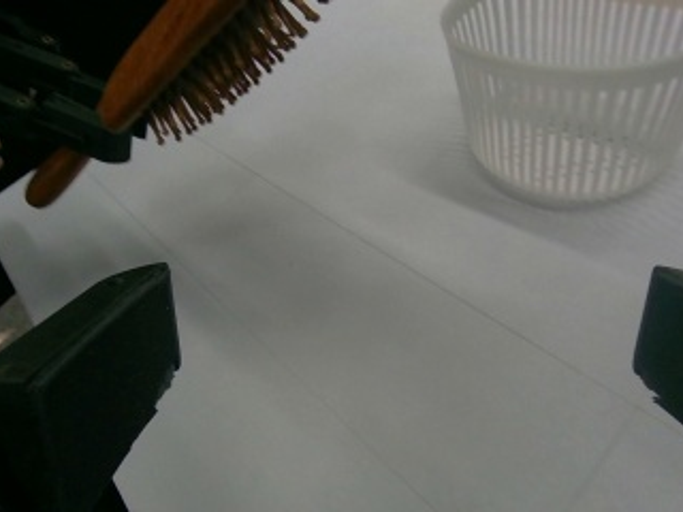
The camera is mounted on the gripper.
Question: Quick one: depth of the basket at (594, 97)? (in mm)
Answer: around 204 millimetres

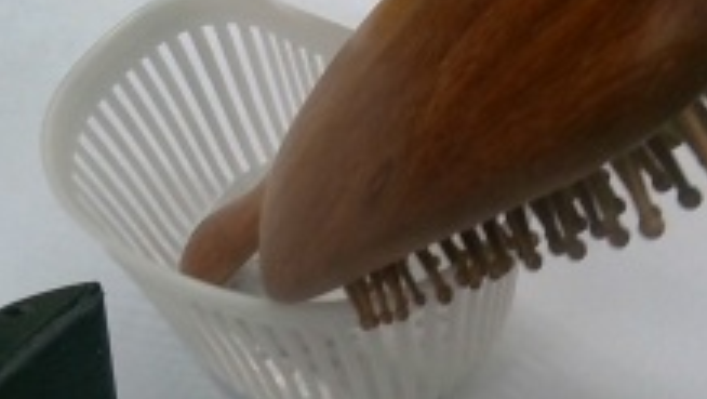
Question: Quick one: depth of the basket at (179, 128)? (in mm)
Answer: around 249 millimetres

